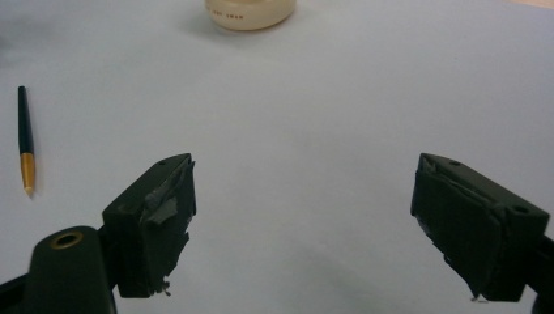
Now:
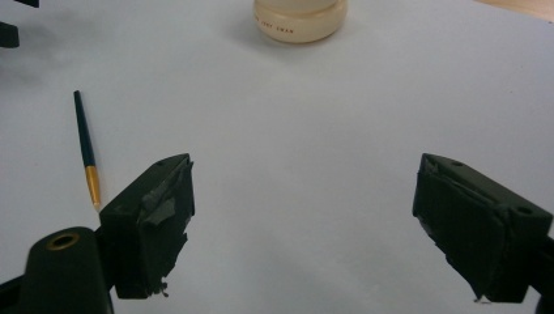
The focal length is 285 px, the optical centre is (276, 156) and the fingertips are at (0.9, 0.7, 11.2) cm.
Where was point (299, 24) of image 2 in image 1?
[249, 10]
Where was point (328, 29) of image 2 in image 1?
[279, 14]
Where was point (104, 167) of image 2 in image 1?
[43, 155]
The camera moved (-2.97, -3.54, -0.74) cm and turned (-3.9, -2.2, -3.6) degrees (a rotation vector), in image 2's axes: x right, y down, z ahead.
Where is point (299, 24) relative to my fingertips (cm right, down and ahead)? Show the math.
Match in image 1: (249, 10)
Lens distortion: small
Without the rotation = (249, 10) rotated by (3.9, 2.2, 3.6) degrees = (269, -16)
Parallax in y = -16 - 24 = -40 px
Pixels from centre = -16 - 156 = -172 px
Depth = (focal length × move down - pixels from centre × move ahead) / parallax = (285 × (-3.54) - (-172) × (-0.74)) / (-40) = (-1008.9 - 127.28) / (-40) = -1136.18 / (-40) = 28.4 cm
Right of the camera = (x - centre x) × depth / focal length = (299 - 276) × 28.4 / 285 = 2.3 cm
Down from the camera = (y - centre y) × depth / focal length = (24 - 156) × 28.4 / 285 = -13.2 cm
Offset = (right, down, depth) - fingertips = (2.3, -13.2, 28.4) - (0.9, 0.7, 11.2) = (1.4, -13.9, 17.2) cm
Is that point where the fingertips would close? no
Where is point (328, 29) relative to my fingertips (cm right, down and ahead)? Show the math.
Match in image 1: (279, 14)
Lens distortion: small
Without the rotation = (279, 14) rotated by (3.9, 2.2, 3.6) degrees = (300, -11)
Parallax in y = -11 - 29 = -40 px
Pixels from centre = -11 - 156 = -167 px
Depth = (focal length × move down - pixels from centre × move ahead) / parallax = (285 × (-3.54) - (-167) × (-0.74)) / (-40) = (-1008.9 - 123.58) / (-40) = -1132.48 / (-40) = 28.3 cm
Right of the camera = (x - centre x) × depth / focal length = (328 - 276) × 28.3 / 285 = 5.2 cm
Down from the camera = (y - centre y) × depth / focal length = (29 - 156) × 28.3 / 285 = -12.6 cm
Offset = (right, down, depth) - fingertips = (5.2, -12.6, 28.3) - (0.9, 0.7, 11.2) = (4.3, -13.3, 17.1) cm
Is that point where the fingertips would close? no
